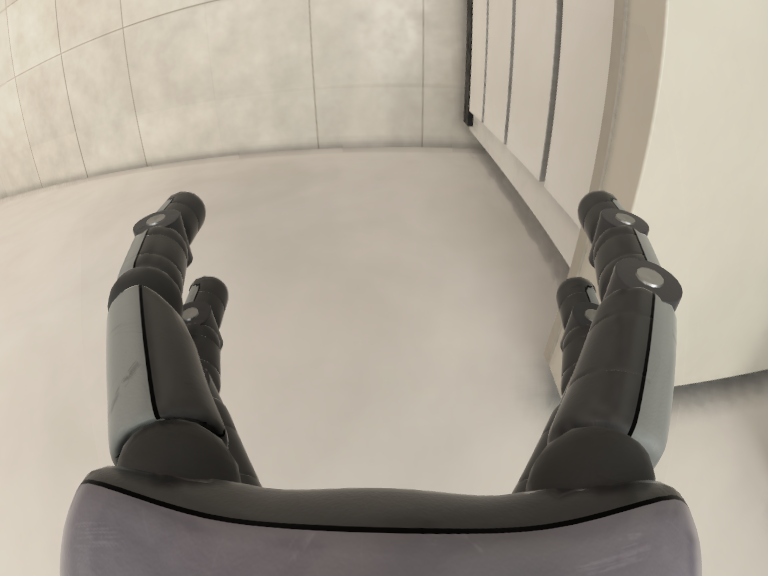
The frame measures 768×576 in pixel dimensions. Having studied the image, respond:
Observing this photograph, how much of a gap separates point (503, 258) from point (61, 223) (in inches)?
41.17

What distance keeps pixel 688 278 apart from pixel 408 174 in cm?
69.6

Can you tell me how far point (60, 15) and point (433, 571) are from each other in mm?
1593

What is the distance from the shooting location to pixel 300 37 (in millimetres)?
870

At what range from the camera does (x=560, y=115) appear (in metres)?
0.387

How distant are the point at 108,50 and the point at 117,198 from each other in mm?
531

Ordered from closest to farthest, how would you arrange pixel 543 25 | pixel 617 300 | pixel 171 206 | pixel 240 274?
1. pixel 617 300
2. pixel 171 206
3. pixel 543 25
4. pixel 240 274

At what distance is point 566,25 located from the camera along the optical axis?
32.8 centimetres

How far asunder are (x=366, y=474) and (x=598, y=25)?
1.485 feet

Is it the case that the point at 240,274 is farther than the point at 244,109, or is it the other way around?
the point at 244,109

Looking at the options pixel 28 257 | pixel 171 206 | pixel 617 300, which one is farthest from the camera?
pixel 28 257

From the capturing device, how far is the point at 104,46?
32.51 inches

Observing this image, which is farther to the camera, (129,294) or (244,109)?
(244,109)

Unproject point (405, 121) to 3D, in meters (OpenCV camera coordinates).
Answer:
(0.060, -0.465, 1.010)

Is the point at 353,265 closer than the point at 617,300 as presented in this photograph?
No

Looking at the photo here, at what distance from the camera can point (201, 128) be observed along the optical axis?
1.016m

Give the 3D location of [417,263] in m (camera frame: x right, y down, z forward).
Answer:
(0.047, -0.034, 0.541)

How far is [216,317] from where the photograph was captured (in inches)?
5.21

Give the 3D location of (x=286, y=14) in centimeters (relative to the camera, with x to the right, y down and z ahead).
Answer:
(-26.0, -73.0, 83.0)

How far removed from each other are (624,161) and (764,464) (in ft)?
1.179

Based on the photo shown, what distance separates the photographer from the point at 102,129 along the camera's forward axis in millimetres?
991

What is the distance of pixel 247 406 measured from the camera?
0.341 metres

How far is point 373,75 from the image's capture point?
935 mm
